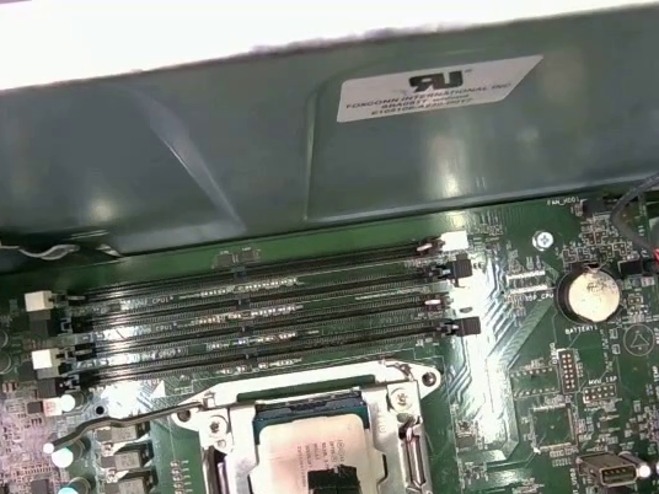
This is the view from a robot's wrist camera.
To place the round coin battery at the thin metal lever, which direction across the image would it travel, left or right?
Left.
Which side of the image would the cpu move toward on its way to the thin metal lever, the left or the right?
Left.
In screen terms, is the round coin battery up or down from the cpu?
Up.
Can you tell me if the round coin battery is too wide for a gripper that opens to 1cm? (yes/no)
Yes.
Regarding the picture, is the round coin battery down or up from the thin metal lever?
Up.
